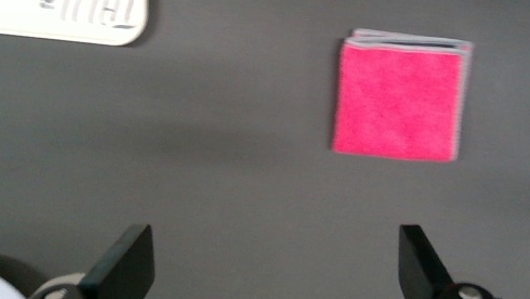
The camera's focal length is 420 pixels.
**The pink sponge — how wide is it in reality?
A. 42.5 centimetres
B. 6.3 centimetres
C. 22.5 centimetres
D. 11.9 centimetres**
D

